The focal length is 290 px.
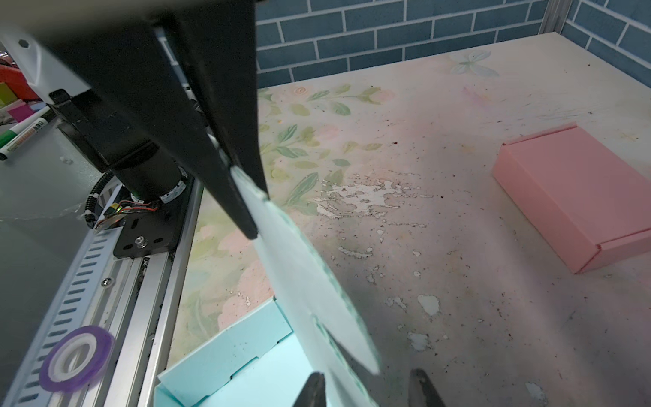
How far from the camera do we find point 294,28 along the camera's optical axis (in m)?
0.600

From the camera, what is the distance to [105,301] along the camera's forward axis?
33.8cm

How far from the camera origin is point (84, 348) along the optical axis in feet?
0.976

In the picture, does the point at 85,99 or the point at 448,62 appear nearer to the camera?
the point at 85,99

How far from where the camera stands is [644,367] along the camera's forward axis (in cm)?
19.5

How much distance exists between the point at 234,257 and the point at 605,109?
22.35 inches

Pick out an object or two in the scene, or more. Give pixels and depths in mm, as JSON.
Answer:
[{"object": "closed pink box", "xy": [589, 196], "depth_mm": 259}]

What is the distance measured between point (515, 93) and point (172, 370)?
57.8cm

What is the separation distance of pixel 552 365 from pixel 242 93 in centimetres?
28.7

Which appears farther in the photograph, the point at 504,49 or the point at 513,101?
the point at 504,49

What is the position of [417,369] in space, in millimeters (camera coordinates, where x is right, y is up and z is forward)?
(78, -131, 231)

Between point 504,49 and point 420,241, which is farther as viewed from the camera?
point 504,49

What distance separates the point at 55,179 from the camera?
50.7cm

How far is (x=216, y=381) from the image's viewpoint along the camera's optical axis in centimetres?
25.2

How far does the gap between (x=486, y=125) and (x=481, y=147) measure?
2.05 inches

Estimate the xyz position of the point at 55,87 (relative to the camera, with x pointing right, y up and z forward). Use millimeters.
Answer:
(-233, 94, 293)

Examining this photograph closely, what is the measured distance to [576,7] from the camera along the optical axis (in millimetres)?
567

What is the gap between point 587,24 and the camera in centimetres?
54.6
